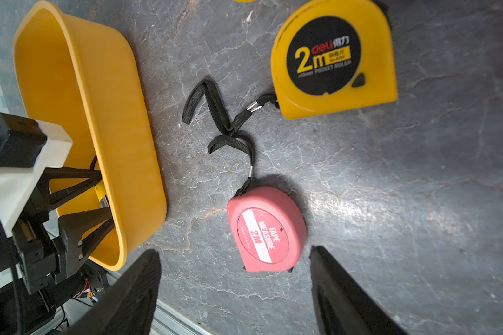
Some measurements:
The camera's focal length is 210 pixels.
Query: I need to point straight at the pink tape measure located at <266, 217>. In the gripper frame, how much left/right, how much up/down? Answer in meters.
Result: right by 0.023 m, down by 0.026 m
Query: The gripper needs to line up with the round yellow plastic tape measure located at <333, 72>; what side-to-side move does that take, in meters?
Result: right by 0.050 m
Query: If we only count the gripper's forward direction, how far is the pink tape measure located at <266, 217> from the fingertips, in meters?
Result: about 0.055 m
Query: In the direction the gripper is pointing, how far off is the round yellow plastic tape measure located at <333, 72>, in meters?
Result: about 0.049 m
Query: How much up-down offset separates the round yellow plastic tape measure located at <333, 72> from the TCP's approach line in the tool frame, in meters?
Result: up by 0.070 m
